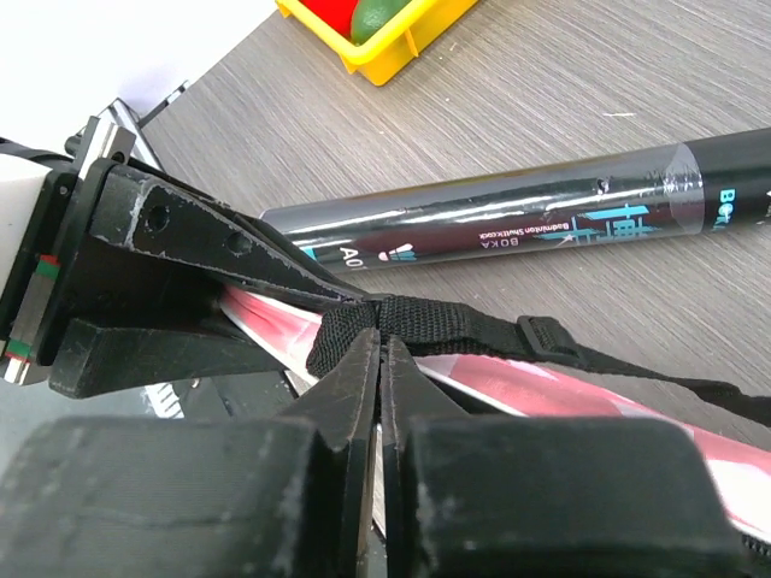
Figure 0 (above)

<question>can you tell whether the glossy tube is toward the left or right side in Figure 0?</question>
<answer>Right</answer>
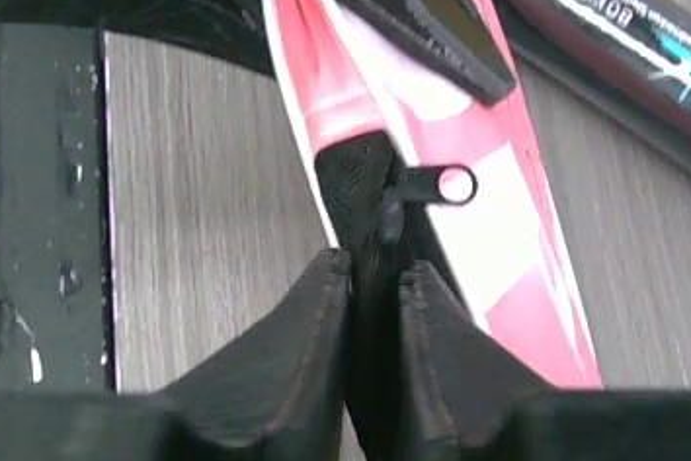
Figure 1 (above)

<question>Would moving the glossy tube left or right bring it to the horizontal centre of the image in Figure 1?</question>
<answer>Left</answer>
